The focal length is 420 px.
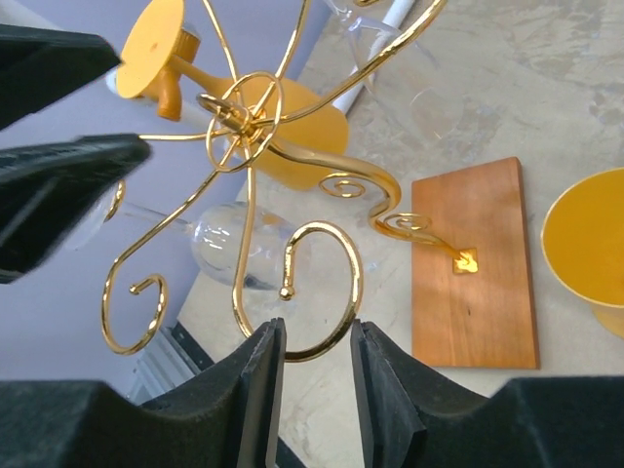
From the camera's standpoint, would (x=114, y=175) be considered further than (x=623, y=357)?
No

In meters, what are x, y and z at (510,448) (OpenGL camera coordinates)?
(0.015, -0.016, -0.031)

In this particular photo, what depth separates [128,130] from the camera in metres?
0.638

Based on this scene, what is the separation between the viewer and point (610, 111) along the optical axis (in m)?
0.404

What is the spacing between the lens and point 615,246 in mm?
287

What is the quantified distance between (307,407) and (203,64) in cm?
52.9

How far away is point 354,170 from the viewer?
26.4cm

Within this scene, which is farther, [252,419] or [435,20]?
[435,20]

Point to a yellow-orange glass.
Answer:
(318, 144)

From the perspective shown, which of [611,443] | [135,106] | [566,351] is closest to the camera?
[611,443]

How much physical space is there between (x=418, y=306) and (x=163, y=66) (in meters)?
0.333

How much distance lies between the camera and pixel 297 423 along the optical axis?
1.724 ft

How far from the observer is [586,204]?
0.260 metres

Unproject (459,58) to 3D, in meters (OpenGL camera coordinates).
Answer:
(0.190, 0.226, -0.539)

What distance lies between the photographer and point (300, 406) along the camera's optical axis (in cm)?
53.1

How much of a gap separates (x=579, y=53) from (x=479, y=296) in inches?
11.18

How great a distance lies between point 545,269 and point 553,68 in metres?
0.227

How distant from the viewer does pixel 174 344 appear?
0.744m
